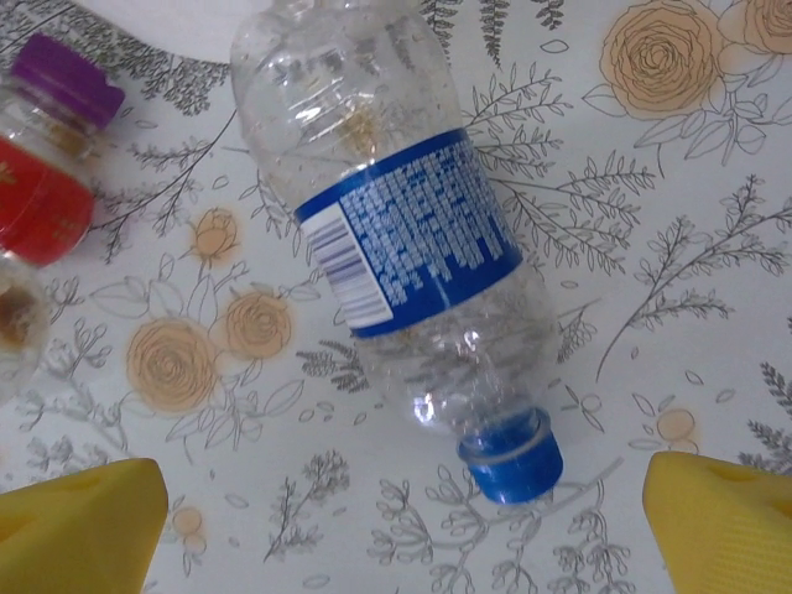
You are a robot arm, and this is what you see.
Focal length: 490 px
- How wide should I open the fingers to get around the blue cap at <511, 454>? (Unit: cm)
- Around 2.8 cm.
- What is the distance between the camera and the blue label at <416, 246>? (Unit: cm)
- Around 12.2 cm.
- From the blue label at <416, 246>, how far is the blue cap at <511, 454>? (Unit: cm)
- Around 7.2 cm.
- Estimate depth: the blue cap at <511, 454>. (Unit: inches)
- Around 5.8 in.
